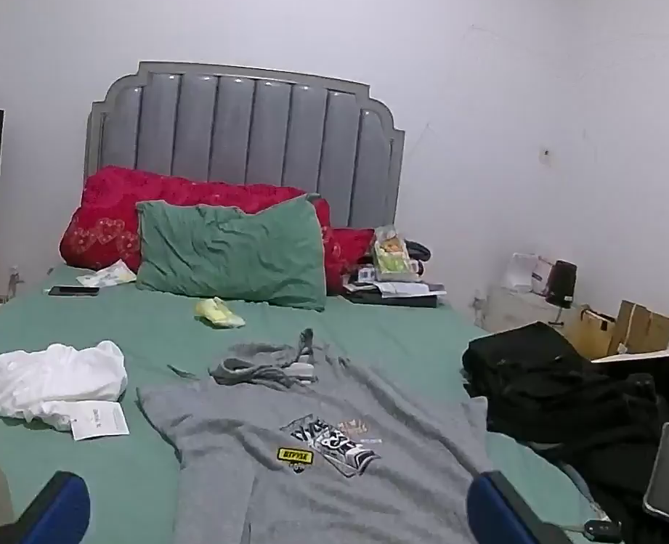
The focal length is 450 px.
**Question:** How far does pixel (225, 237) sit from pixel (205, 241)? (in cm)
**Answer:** Roughly 6.7 centimetres in a straight line.

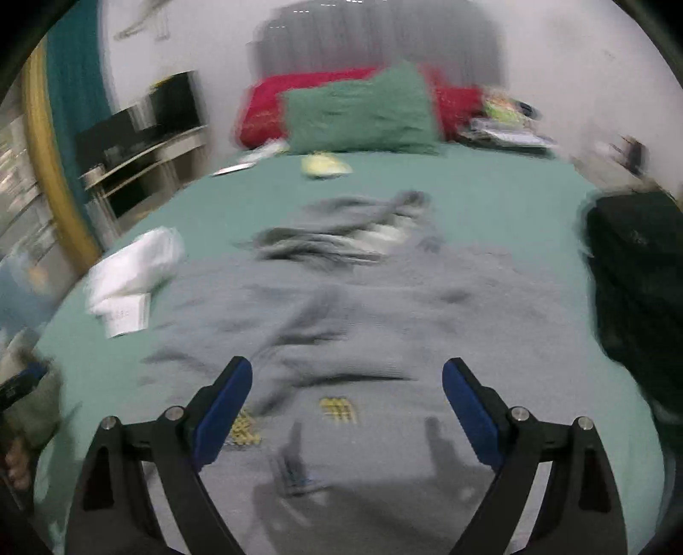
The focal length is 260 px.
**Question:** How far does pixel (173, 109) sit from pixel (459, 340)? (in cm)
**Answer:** Roughly 182.9 centimetres in a straight line.

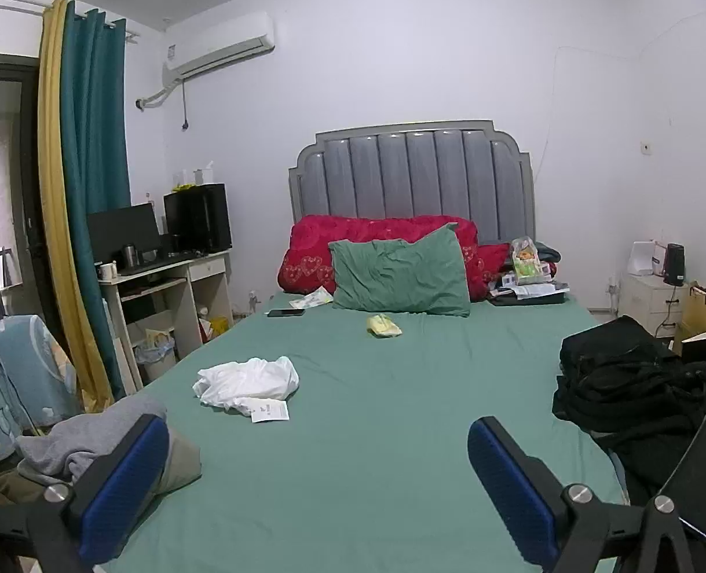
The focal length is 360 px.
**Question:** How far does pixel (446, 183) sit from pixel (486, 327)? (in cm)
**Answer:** Roughly 105.7 centimetres in a straight line.

